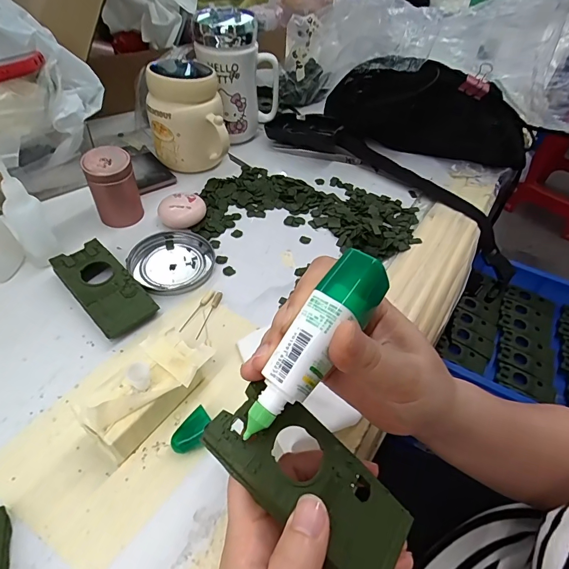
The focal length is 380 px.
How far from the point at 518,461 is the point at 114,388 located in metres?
0.281

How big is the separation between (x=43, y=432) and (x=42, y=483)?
3.4 centimetres

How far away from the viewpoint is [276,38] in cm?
63.6

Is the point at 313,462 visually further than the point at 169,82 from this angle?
No

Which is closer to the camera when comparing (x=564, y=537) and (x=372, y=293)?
(x=372, y=293)

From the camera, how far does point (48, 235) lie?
349mm

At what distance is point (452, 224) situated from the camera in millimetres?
431

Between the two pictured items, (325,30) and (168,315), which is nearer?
(168,315)

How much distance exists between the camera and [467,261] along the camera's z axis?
0.398 meters

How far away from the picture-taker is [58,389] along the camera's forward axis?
28.4 cm

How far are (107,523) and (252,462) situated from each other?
0.123m

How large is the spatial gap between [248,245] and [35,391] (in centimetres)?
22.2

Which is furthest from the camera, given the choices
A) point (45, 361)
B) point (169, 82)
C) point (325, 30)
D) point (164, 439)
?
point (325, 30)

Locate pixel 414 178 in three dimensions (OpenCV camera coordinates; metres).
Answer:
(0.163, -0.133, 0.483)

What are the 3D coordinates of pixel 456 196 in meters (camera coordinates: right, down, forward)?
(0.208, -0.106, 0.465)

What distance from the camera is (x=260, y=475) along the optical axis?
17.4cm

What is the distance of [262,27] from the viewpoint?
24.30 inches

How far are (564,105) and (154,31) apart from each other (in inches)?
22.04

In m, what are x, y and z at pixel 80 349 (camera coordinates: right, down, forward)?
(-0.163, 0.052, 0.307)

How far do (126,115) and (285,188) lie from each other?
0.282 m

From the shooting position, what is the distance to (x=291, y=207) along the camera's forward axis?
1.444ft

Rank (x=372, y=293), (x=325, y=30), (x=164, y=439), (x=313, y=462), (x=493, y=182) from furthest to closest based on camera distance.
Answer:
(x=325, y=30) → (x=493, y=182) → (x=164, y=439) → (x=313, y=462) → (x=372, y=293)

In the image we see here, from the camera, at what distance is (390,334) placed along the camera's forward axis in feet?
0.700
